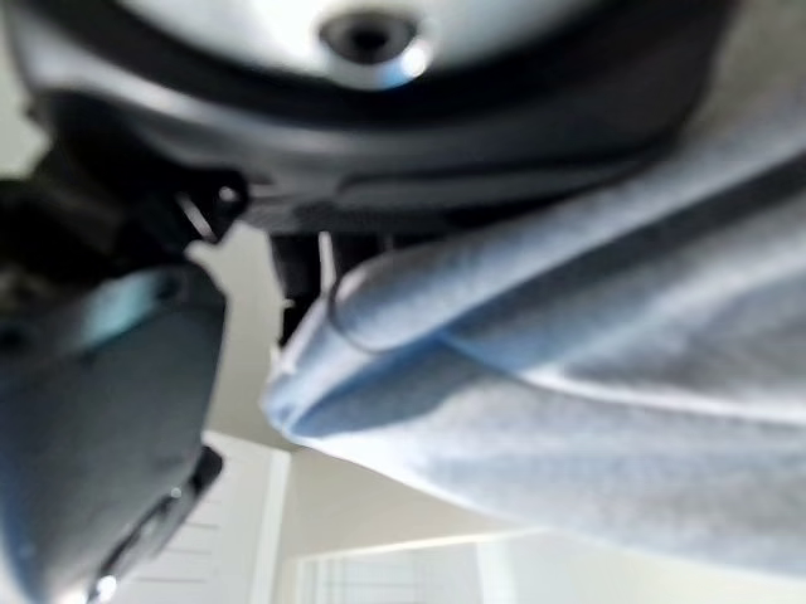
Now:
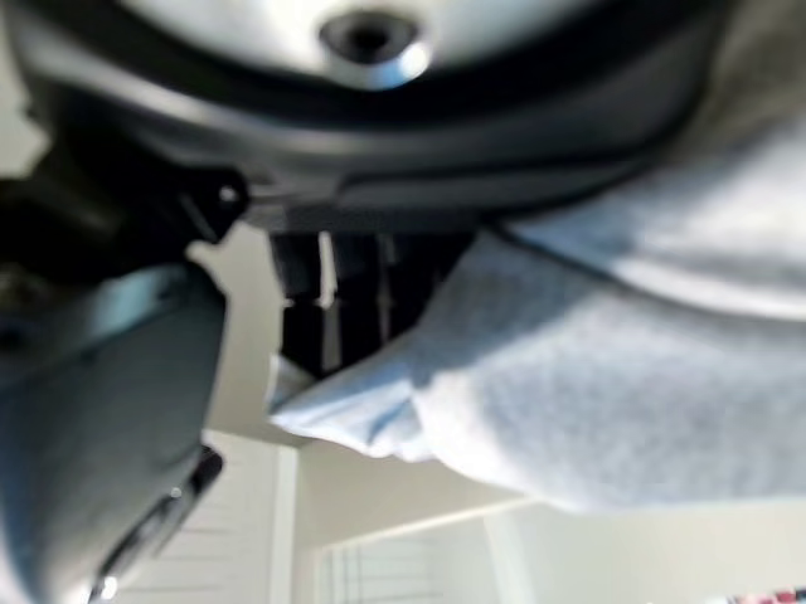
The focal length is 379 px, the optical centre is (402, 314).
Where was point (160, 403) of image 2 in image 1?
on the gripper
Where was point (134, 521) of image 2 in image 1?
on the gripper
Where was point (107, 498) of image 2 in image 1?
on the gripper
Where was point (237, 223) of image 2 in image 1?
on the gripper
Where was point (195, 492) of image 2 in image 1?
on the gripper
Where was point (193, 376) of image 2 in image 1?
on the gripper
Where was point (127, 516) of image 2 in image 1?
on the gripper
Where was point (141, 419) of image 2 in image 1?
on the gripper
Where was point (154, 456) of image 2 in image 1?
on the gripper
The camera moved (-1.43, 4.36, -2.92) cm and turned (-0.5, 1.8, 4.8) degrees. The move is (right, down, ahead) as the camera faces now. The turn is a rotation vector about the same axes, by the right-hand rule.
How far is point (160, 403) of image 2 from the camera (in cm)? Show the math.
Match in image 1: it moves with the camera, so can't triangulate
Depth ≈ 6.5 cm
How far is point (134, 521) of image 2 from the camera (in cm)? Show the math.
Match in image 1: it moves with the camera, so can't triangulate
Depth ≈ 7.1 cm
